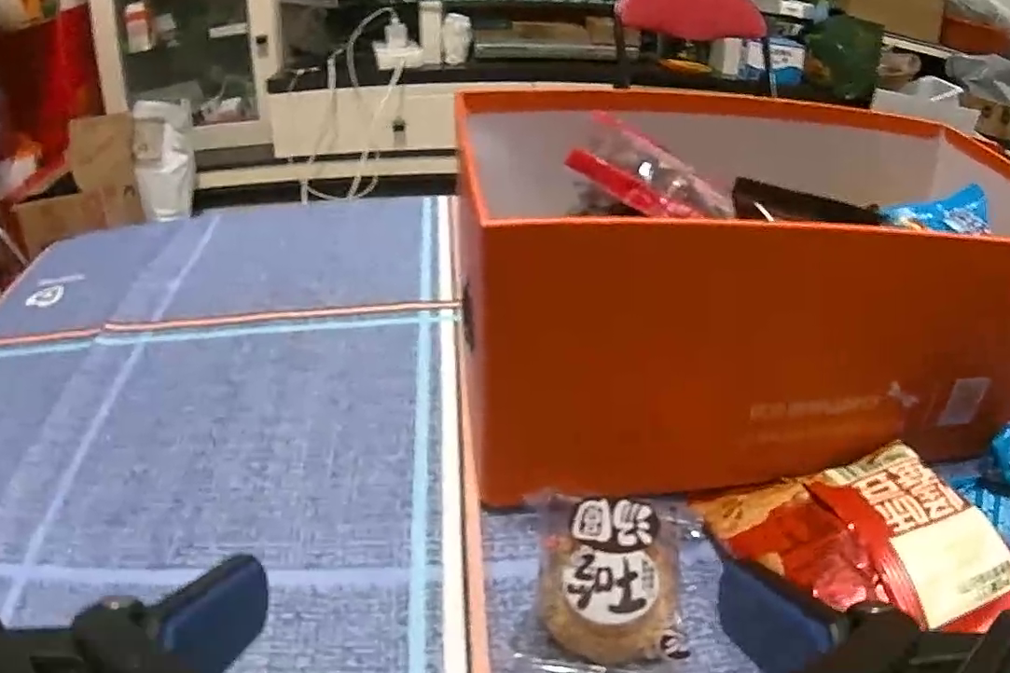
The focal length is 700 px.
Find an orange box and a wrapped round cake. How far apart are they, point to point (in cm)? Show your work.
Orange box: at (757, 353), depth ≈ 20.6 cm
Wrapped round cake: at (608, 585), depth ≈ 18.1 cm
Offset across the image ≈ 8.2 cm
Depth offset = 20.6 - 18.1 = 2.5 cm
Straight-line distance = sqrt(offset across the image^2 + depth offset^2) = sqrt(8.2^2 + 2.5^2) = 8.6 cm
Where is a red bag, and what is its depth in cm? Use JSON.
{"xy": [896, 548], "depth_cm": 17.2}
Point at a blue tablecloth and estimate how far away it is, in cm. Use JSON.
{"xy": [255, 417], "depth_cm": 28.2}
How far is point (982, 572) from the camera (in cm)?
15.8
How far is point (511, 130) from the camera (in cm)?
31.8
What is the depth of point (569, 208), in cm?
34.0
